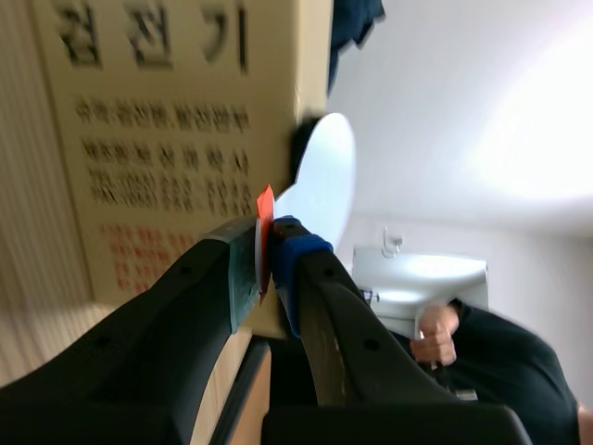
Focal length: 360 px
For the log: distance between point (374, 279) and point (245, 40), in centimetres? Taking depth into account, point (374, 279) and point (245, 40) are 284.7 cm apart.
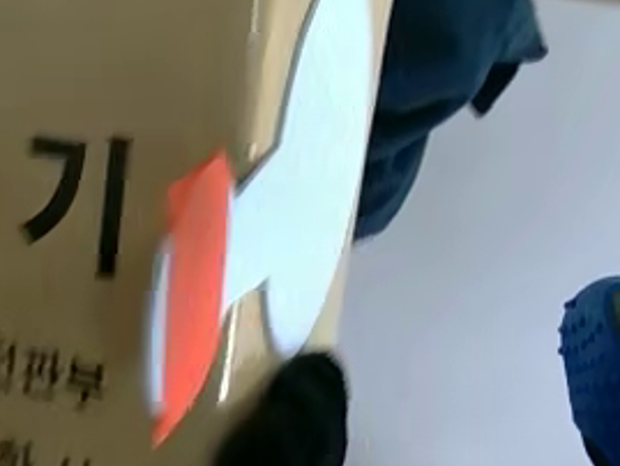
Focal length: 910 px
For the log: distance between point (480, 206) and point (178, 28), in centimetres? Taking depth into account, point (480, 206) and point (178, 28) are 139.5 cm apart.
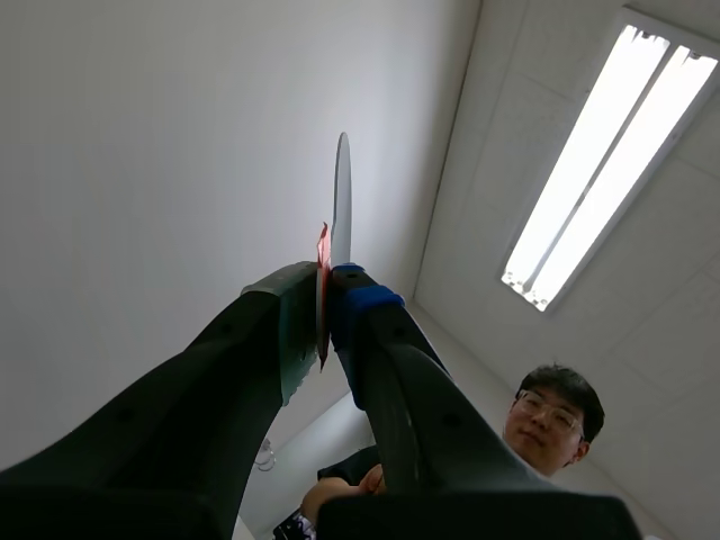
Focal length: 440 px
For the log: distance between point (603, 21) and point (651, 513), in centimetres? Taking depth into account, point (603, 21) and point (651, 513) are 235.1 cm apart.
